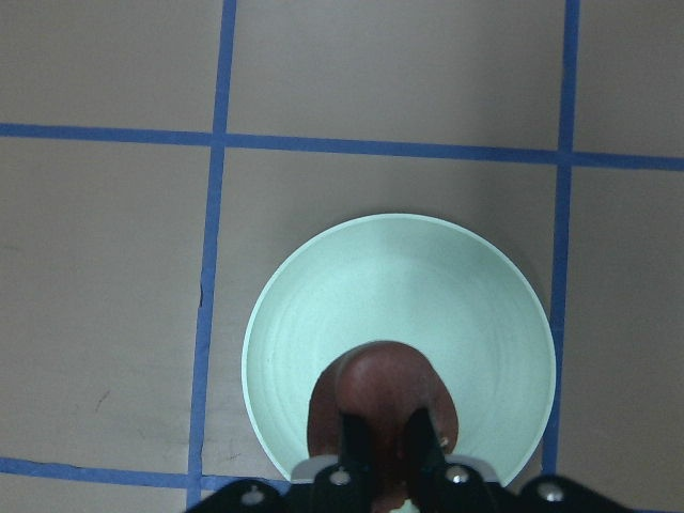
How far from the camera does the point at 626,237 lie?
1.114 ft

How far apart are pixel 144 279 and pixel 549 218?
288 mm

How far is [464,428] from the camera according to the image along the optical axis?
33.7 cm

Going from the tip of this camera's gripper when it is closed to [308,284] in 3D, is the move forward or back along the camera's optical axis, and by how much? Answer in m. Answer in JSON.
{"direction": "forward", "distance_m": 0.173}

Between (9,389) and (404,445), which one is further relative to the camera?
(9,389)

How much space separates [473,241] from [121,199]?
248 mm

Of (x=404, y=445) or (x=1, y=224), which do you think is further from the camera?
(x=1, y=224)

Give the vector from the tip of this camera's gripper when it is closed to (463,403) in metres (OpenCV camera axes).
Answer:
(0.068, 0.042, 0.177)

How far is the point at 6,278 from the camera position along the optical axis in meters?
0.356

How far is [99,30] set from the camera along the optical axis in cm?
35.8

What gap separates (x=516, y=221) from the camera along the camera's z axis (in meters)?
0.342

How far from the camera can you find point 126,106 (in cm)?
35.6

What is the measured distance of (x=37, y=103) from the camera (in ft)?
1.175

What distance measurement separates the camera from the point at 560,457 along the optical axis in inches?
13.29

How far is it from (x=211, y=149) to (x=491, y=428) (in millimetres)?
274

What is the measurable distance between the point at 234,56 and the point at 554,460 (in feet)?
1.181

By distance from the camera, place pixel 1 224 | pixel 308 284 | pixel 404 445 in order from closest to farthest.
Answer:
1. pixel 404 445
2. pixel 308 284
3. pixel 1 224

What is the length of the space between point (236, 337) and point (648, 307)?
0.936 feet

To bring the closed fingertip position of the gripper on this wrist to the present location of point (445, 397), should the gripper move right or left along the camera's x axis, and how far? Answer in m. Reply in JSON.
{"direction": "right", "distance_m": 0.021}

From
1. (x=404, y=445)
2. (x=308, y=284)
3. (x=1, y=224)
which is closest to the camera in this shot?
(x=404, y=445)

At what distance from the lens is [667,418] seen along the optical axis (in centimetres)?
33.6

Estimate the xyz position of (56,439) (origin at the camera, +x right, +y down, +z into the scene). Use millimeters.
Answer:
(-207, 132, 351)

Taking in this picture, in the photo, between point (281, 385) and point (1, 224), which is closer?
point (281, 385)

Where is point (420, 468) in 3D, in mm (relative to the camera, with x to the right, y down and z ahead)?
(18, 53, 122)

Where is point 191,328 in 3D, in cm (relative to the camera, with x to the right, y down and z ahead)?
(-11.0, 5.2, 35.0)

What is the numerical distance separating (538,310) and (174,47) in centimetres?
31.0

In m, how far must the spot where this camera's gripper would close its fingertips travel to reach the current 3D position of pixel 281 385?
0.185
